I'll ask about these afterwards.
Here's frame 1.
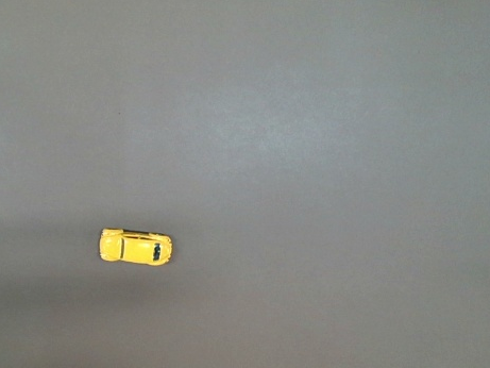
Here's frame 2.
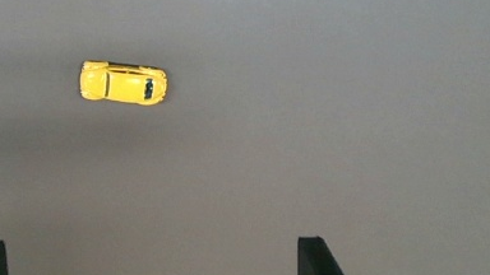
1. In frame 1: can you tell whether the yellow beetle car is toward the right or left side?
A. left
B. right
A.
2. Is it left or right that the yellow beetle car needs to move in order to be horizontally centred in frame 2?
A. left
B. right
B.
